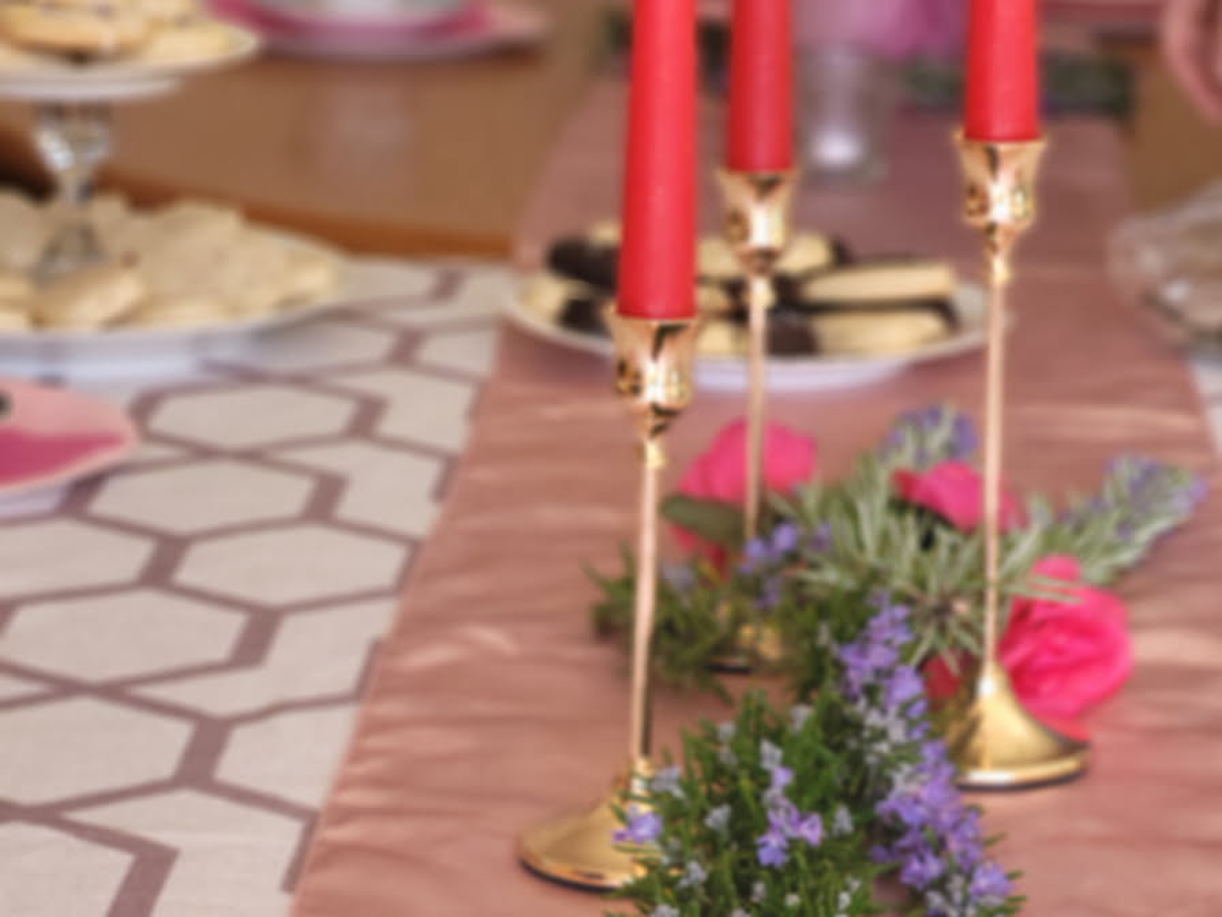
Q1. Hey, which is nearer the camera, the white serving plate at x=791, y=363 or the pink plate on table at x=393, y=36?
Options: the pink plate on table | the white serving plate
A1. the white serving plate

Q2. Quick check: how far is the pink plate on table at x=393, y=36 from the white serving plate at x=791, y=363?
Options: 0.8 m | 3.4 m | 1.6 m | 6.9 m
A2. 0.8 m

Q3. Distance of the tall gold candle holder at x=992, y=697 from the lens?
Options: 1.3 m | 2.6 m | 0.9 m | 1.8 m
A3. 1.3 m

Q4. Is pixel x=82, y=358 in excess of 0.8 m from the lens?
Options: No | Yes
A4. Yes

Q5. Pixel x=59, y=654 — depth?
Options: 0.7 m | 1.4 m
A5. 1.4 m

Q6. Along the viewing direction, how far away is pixel x=198, y=803?
Options: 1.3 m | 0.6 m | 2.5 m | 0.3 m
A6. 1.3 m

Q7. depth of pixel x=453, y=639
Options: 0.4 m | 1.4 m | 0.6 m | 0.9 m
A7. 1.4 m

